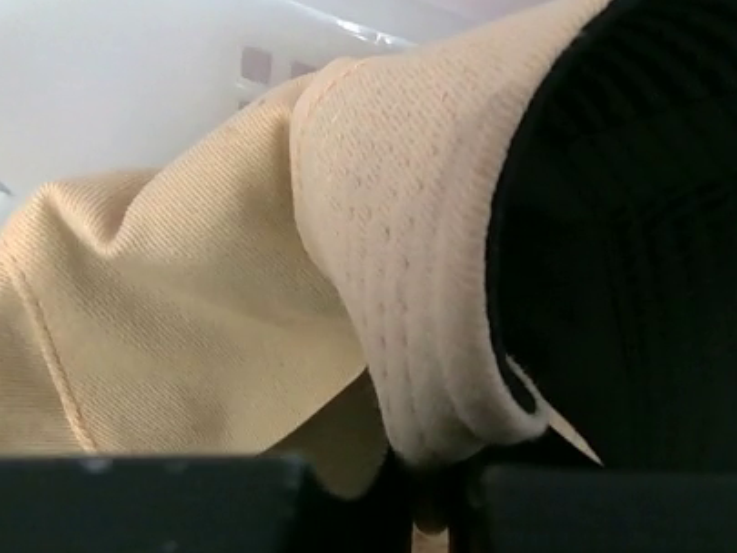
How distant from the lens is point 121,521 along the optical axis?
0.114 feet

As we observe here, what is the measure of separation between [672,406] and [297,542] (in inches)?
4.97

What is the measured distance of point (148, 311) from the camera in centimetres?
14.4

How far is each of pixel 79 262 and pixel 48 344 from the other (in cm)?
1.7

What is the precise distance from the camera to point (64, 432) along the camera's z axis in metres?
0.149

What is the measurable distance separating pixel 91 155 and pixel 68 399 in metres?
0.053

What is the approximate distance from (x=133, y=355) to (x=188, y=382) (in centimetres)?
1.2

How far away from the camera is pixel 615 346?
0.146 m

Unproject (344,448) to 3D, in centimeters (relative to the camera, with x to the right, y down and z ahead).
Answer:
(-0.3, 2.0, 8.4)

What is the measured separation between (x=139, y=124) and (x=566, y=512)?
0.146 meters

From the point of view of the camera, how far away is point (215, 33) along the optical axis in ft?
0.476

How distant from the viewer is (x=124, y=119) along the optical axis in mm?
157

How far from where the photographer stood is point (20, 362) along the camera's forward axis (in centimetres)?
14.5

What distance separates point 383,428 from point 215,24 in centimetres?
9.4

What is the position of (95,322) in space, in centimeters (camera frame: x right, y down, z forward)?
(-5.3, 0.9, 14.3)

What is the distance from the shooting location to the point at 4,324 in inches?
5.59

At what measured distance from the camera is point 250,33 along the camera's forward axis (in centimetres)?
14.3

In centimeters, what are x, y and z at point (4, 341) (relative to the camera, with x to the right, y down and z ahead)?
(-6.9, 1.2, 14.3)
